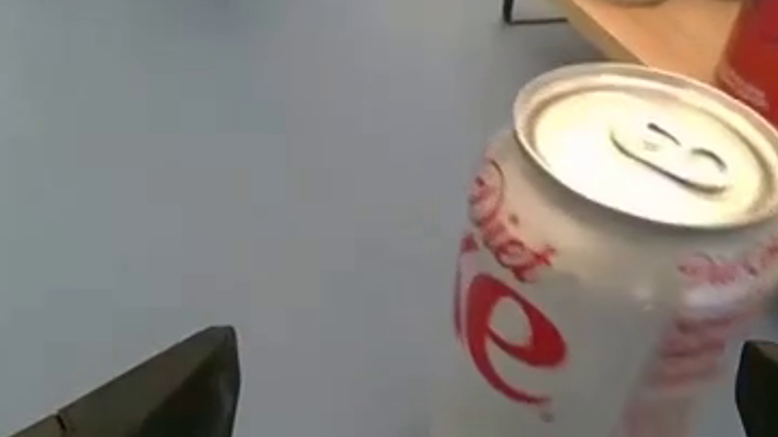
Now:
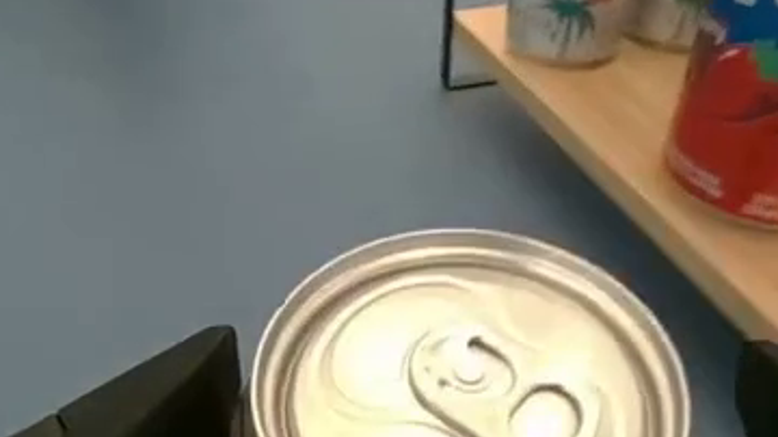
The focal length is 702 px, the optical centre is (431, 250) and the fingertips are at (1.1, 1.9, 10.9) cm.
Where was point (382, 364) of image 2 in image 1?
[593, 131]
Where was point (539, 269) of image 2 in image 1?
[684, 96]
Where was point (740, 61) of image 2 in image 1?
out of view
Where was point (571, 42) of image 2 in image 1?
out of view
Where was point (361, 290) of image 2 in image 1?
[572, 94]
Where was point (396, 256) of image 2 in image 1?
[589, 77]
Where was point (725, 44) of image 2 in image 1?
out of view
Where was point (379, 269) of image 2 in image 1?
[582, 85]
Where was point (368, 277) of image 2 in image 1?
[575, 88]
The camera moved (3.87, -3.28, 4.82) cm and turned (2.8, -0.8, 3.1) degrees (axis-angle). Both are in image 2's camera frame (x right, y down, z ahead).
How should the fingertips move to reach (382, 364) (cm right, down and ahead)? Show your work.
Same point in image 1: (593, 131)
Lens distortion: small
Corrected for the turn = (593, 131) rotated by (-2.8, 0.8, -3.1) degrees = (596, 157)
Disparity in x = 596 − 382 = 214 px
Pixels from centre = 596 − 431 = 165 px
Depth = (focal length × move right − pixels from centre × move ahead) / disparity = (702 × 3.87 − 165 × 4.82) / 214 = (2716.74 − 795.3) / 214 = 1921.44 / 214 = 9.0 cm
Right of the camera = (x − centre x) × depth / focal length = (382 − 431) × 9.0 / 702 = -0.6 cm
Down from the camera = (y − centre y) × depth / focal length = (364 − 250) × 9.0 / 702 = 1.5 cm
Offset = (right, down, depth) − fingertips = (-0.6, 1.5, 9.0) − (1.1, 1.9, 10.9) = (-1.7, -0.4, -1.9) cm
Between the fingers? maybe
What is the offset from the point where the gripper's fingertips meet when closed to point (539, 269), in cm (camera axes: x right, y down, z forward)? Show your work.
Same point in image 1: (684, 96)
Lens distortion: small
Corrected for the turn = (684, 96) rotated by (-2.8, 0.8, -3.1) degrees = (685, 117)
Disparity in y = 117 − 269 = -152 px
Pixels from centre = 117 − 250 = -133 px
Depth = (focal length × move down − pixels from centre × move ahead) / disparity = (702 × (-3.28) − (-133) × 4.82) / (-152) = (-2302.56 − (-641.06)) / (-152) = -1661.5 / (-152) = 10.9 cm
Right of the camera = (x − centre x) × depth / focal length = (539 − 431) × 10.9 / 702 = 1.7 cm
Down from the camera = (y − centre y) × depth / focal length = (269 − 250) × 10.9 / 702 = 0.3 cm
Offset = (right, down, depth) − fingertips = (1.7, 0.3, 10.9) − (1.1, 1.9, 10.9) = (0.6, -1.6, 0.0) cm
Between the fingers? maybe
